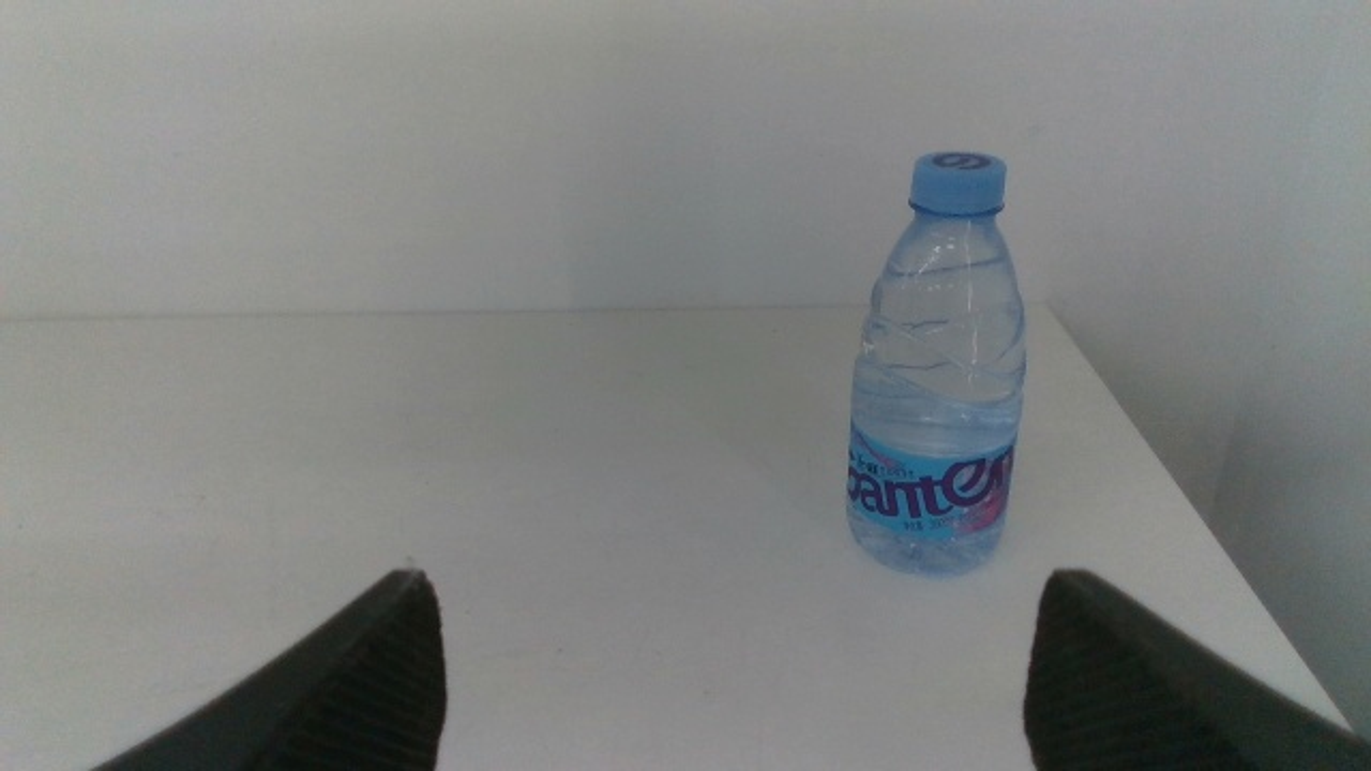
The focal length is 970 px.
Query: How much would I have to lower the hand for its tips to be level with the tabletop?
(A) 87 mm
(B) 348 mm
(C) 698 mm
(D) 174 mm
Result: D
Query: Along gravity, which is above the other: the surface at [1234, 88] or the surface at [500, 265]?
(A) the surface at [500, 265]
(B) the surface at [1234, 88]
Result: B
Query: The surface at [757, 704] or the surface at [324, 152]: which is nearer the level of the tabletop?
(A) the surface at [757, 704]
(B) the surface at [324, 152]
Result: A
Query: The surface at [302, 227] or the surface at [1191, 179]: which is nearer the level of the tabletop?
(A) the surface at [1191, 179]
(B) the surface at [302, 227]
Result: B
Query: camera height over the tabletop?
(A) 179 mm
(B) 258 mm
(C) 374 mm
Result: B
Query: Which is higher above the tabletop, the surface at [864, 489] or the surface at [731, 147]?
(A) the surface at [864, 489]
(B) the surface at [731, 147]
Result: B
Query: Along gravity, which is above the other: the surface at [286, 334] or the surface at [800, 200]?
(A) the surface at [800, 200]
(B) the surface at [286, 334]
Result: A
